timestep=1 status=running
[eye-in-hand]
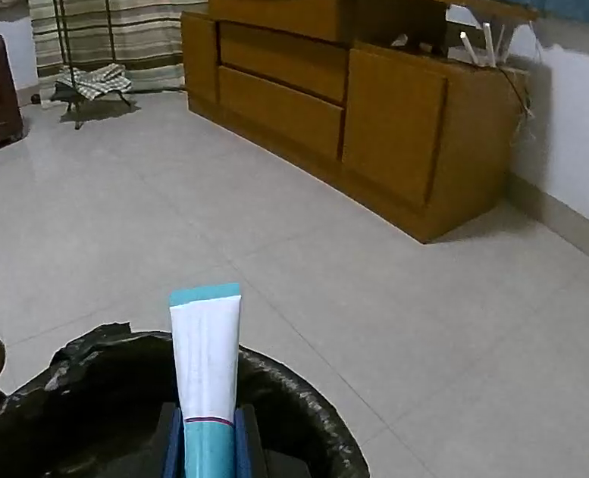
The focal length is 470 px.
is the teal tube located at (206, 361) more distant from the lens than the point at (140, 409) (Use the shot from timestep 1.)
Nope

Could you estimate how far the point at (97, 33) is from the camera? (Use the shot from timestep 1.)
204.2 centimetres

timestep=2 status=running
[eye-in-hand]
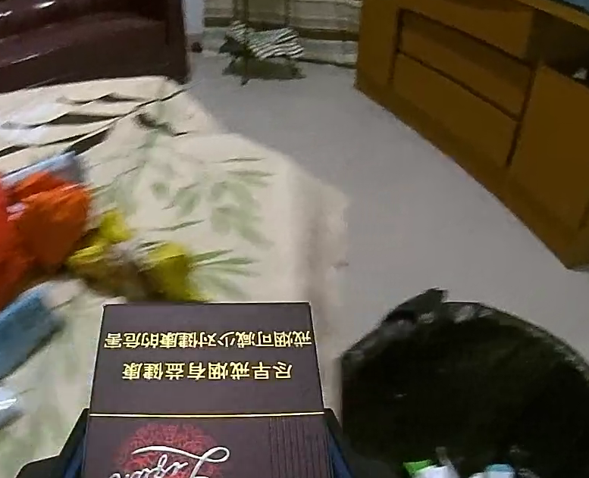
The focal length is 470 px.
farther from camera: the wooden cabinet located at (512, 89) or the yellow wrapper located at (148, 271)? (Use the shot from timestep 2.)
The wooden cabinet

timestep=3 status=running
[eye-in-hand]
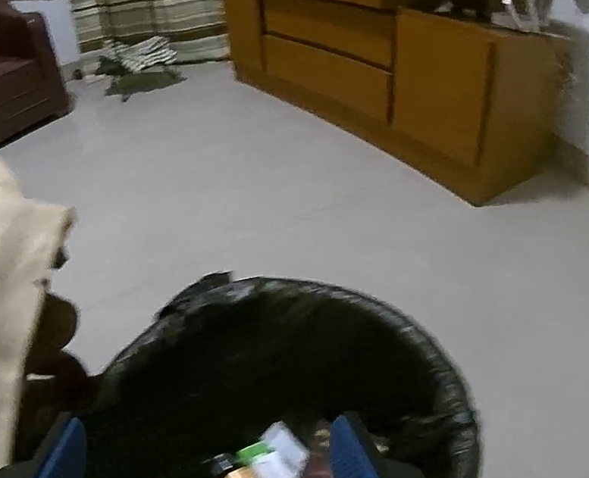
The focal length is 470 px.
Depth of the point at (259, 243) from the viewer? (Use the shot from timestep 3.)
116.9 centimetres

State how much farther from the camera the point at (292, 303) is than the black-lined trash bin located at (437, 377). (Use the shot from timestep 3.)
6.6 centimetres

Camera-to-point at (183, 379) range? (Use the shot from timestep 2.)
10.0 centimetres

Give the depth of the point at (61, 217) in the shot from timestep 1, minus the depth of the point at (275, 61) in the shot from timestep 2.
-107.1 centimetres

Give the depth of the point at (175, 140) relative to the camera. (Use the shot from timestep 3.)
166.2 centimetres

